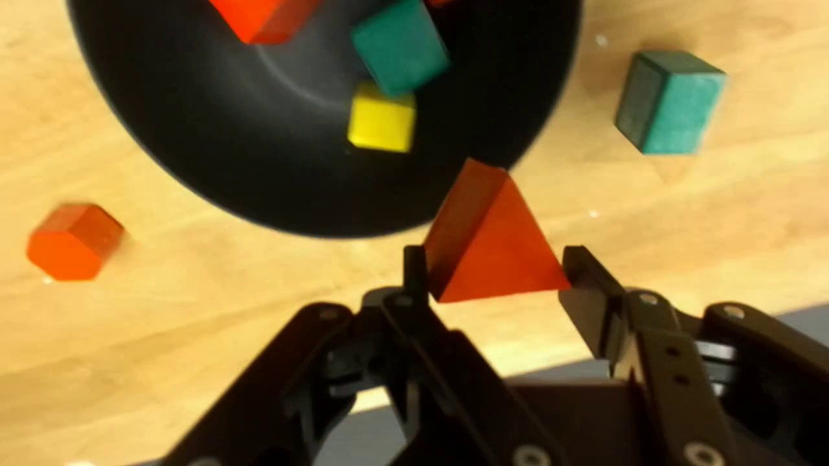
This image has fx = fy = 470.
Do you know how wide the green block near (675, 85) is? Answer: 4.2 centimetres
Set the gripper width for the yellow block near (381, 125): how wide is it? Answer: 2.9 centimetres
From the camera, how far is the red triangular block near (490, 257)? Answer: 15.0 centimetres
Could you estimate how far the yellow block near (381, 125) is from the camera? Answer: 21.9 centimetres
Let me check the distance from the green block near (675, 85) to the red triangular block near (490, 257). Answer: 13.1 centimetres
